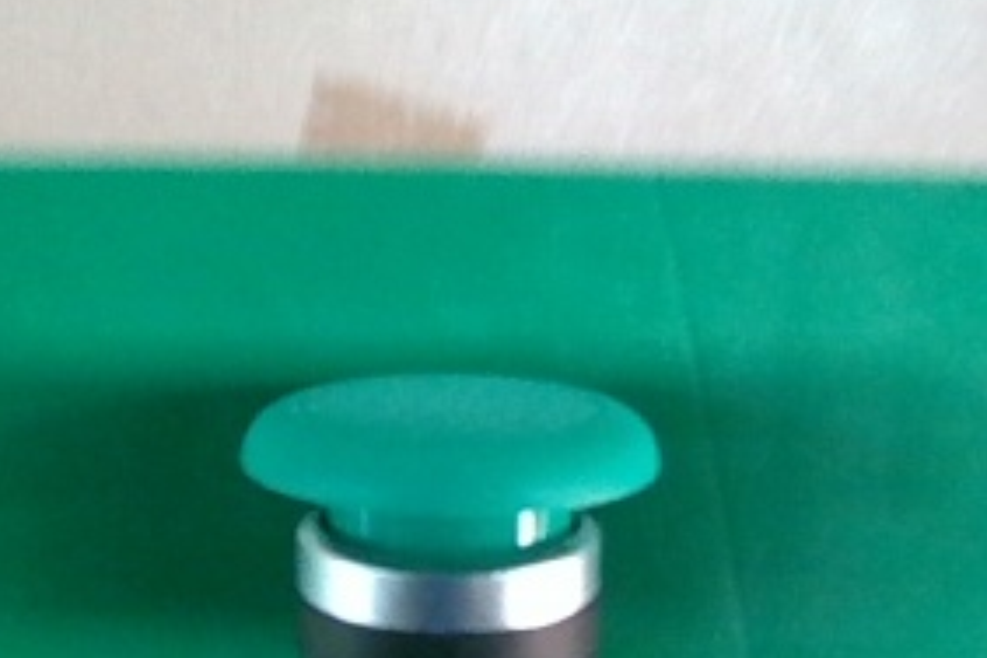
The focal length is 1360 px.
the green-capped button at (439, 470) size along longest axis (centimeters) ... 4.0
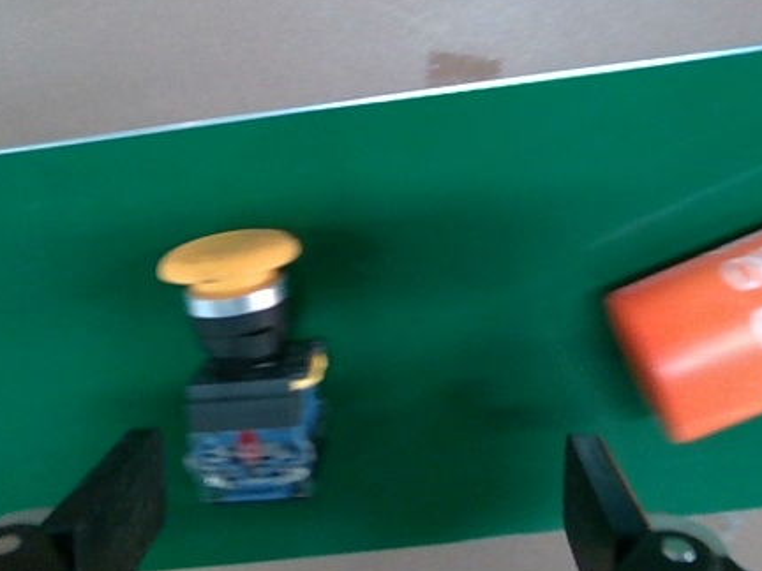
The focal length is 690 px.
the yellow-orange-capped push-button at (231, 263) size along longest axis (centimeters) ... 4.1
